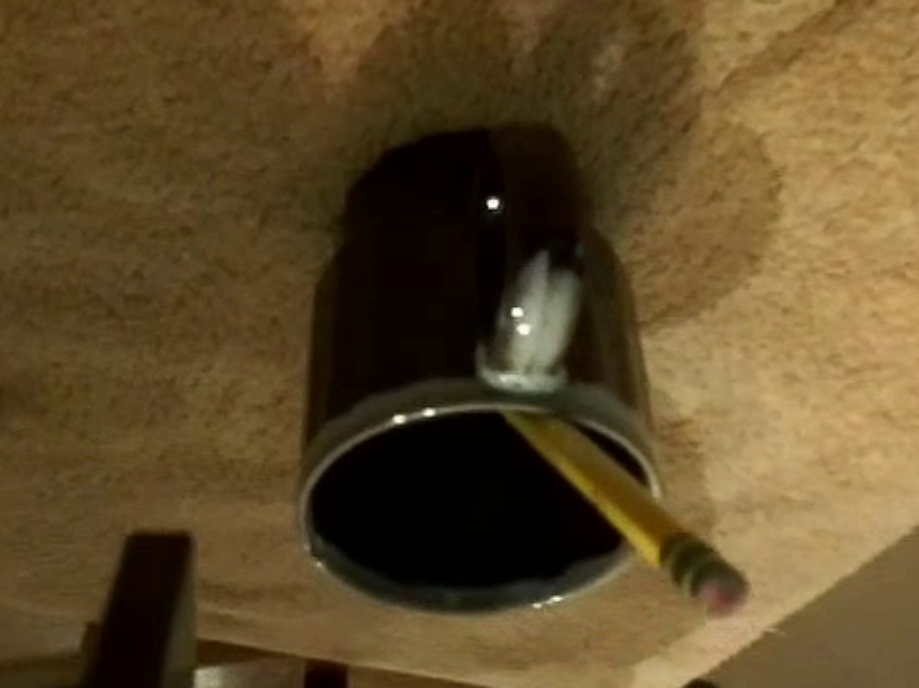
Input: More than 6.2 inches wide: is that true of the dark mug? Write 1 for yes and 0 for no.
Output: 0
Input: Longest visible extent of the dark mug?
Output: 4.1 inches
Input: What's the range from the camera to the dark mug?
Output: 12.2 inches
